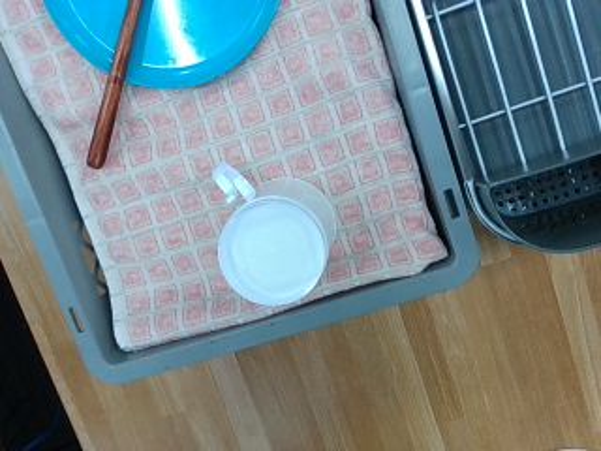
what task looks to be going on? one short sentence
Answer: Dishes seem to be getting moved between the grey crate and the dish rack.
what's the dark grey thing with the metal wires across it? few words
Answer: a dish drying rack
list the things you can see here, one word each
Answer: cup, plate, stick, cloth, crate, rack, table
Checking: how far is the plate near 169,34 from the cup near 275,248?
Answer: 17.3 centimetres
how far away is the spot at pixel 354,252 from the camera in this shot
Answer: 41.7 centimetres
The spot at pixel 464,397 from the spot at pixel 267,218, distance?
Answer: 30.7 centimetres
